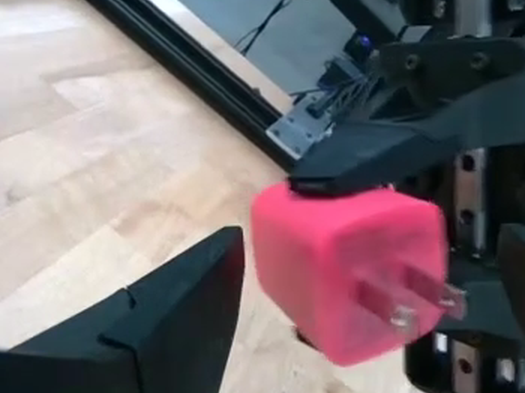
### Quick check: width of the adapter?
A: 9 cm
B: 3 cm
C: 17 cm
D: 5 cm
D: 5 cm

